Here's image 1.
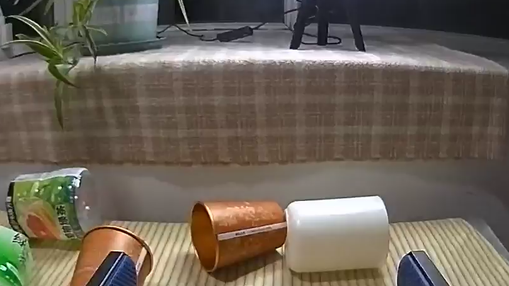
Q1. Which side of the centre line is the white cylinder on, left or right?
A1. right

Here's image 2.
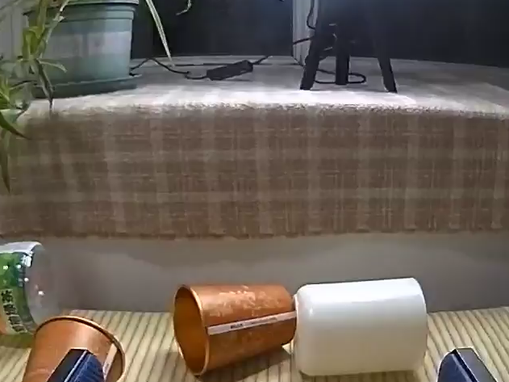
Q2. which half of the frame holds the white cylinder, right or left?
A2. right

